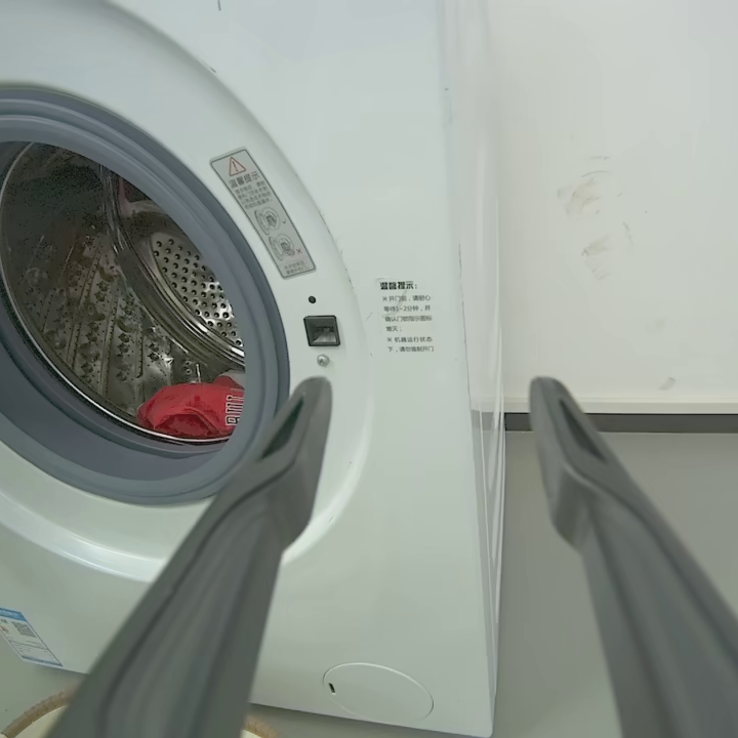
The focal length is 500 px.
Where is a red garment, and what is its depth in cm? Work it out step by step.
Position in the image: (191, 411)
Edge pixels: (191, 383), (191, 438)
Apparent size = 438 - 383 = 55 px
Real size ≈ 5.7 cm
Depth = focal length · real size / apparent size = 500 · 5.7 / 55 = 51.8 cm
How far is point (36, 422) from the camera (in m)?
0.471
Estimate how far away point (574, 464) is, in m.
0.086
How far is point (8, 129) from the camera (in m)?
0.316
